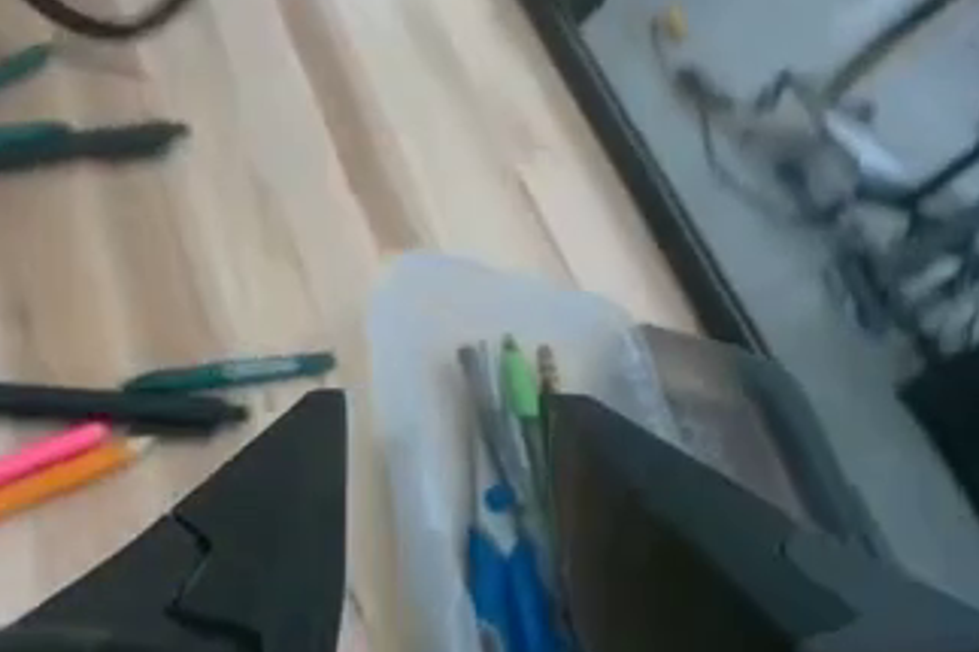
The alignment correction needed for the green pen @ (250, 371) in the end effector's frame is 2 in left and 4 in down.
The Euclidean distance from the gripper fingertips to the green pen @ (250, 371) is 10 in.
